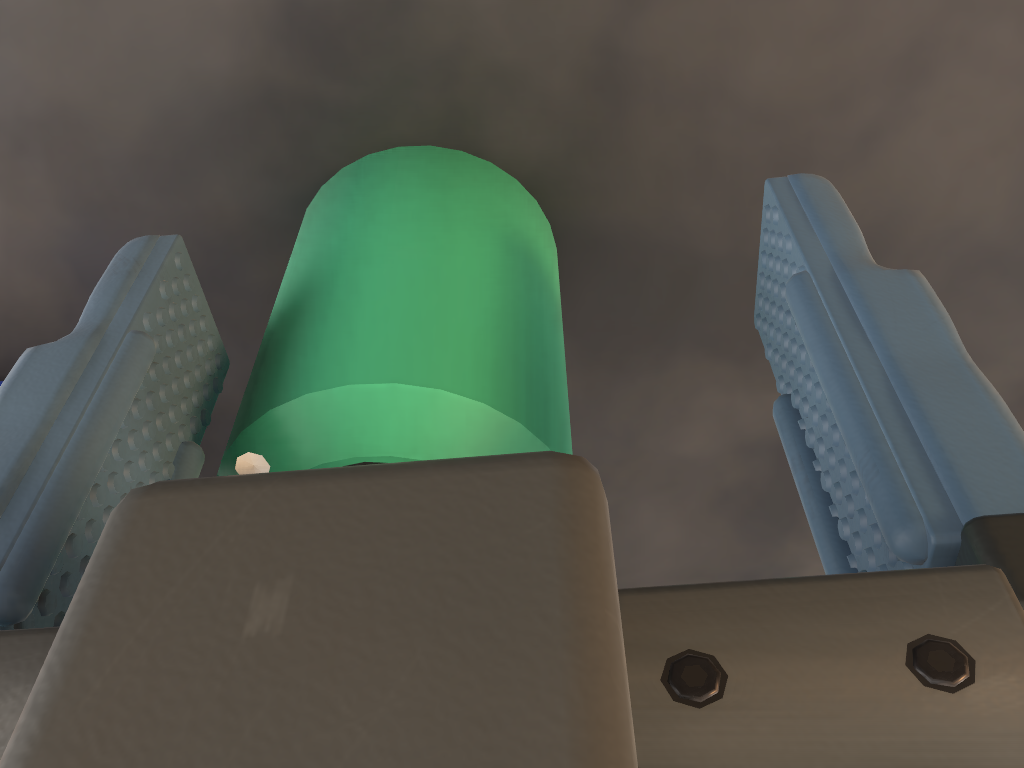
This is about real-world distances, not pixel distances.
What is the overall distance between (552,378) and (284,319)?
0.048 meters

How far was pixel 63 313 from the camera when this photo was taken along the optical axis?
221 millimetres

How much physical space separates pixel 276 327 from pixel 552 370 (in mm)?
49

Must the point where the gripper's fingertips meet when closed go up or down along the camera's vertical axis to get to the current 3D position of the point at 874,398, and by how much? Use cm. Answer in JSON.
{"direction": "down", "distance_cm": 2.0}

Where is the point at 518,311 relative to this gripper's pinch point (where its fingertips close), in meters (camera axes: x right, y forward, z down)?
(0.007, 0.004, 0.006)

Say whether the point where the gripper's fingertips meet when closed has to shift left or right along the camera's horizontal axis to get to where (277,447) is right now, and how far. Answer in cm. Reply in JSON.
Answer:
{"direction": "left", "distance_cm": 2.9}

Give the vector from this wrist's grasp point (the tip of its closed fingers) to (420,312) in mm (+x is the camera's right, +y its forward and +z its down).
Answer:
(-9, -9, 7)

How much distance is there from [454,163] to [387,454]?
8.0cm

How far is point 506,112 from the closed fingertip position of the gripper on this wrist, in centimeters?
4.9

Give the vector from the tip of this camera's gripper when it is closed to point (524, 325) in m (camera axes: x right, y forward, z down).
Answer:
(0.008, 0.002, 0.008)

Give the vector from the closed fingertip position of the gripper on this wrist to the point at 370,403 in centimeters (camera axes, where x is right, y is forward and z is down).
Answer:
(-1.5, -2.4, 2.1)

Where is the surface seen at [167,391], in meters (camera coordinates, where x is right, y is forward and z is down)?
(-0.053, 0.140, 0.001)

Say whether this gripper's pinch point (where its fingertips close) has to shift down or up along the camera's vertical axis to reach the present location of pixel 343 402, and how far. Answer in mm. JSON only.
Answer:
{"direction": "down", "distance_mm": 21}

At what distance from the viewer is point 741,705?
0.066m

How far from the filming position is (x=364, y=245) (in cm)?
16.4

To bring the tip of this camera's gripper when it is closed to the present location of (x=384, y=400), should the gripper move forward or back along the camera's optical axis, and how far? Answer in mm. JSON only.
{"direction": "back", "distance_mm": 24}

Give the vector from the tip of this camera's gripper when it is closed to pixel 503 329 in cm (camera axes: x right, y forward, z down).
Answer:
(0.4, -0.4, 0.9)

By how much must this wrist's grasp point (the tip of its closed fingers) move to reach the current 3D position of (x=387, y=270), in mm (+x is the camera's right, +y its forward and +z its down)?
(-15, 0, -1)

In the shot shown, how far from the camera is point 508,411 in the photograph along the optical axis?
5.46 inches

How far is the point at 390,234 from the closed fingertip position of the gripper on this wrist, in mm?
20
